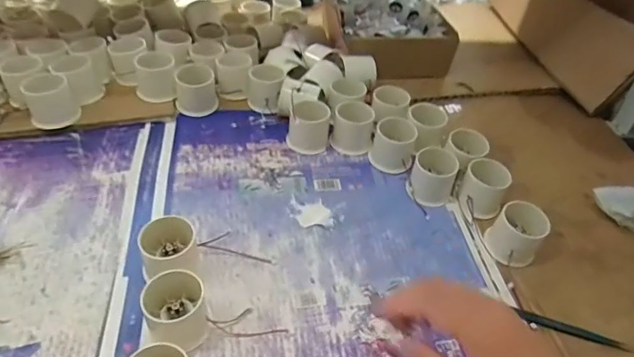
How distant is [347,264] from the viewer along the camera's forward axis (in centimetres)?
48.5

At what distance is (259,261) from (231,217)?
0.07 m

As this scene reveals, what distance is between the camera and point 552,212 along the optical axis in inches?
22.25

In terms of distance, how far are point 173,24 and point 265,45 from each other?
0.493ft

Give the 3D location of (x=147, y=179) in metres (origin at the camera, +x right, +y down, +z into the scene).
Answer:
(-0.197, 0.001, 0.544)

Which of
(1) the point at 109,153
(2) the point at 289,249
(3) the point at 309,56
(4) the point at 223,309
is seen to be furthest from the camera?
(3) the point at 309,56

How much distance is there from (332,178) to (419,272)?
158 mm

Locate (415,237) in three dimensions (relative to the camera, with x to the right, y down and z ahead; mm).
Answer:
(111, 67, 516)

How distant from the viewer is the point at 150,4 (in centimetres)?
74.0

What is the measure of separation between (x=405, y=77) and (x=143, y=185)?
413 millimetres

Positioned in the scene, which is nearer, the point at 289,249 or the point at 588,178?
the point at 289,249

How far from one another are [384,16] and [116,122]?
16.45 inches

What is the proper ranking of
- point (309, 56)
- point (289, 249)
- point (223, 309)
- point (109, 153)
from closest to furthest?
point (223, 309), point (289, 249), point (109, 153), point (309, 56)

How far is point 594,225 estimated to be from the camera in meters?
0.56

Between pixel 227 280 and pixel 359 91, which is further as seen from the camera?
pixel 359 91

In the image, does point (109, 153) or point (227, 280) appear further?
point (109, 153)

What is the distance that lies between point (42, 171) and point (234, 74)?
0.894ft

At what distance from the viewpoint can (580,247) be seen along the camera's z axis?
532 millimetres

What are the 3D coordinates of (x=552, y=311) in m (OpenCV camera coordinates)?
(0.240, 0.135, 0.460)

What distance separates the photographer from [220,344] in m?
0.41

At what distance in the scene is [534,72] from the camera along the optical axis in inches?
31.31

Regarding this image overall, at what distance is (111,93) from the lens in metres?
0.65

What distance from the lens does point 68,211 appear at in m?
0.51
